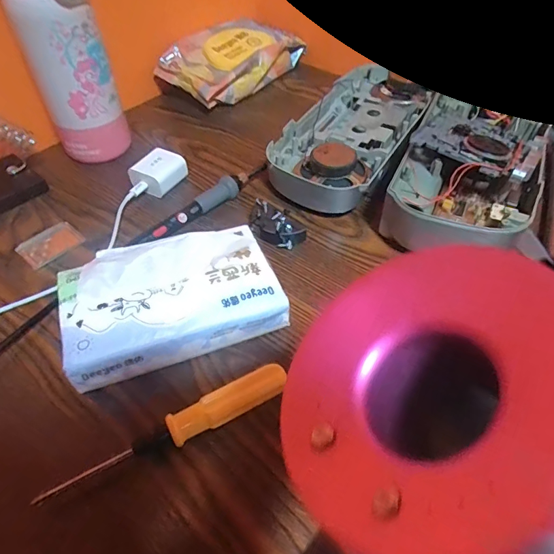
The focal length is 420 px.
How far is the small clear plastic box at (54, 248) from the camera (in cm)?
38.0
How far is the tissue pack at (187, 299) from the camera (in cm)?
30.8
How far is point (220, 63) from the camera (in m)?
0.53
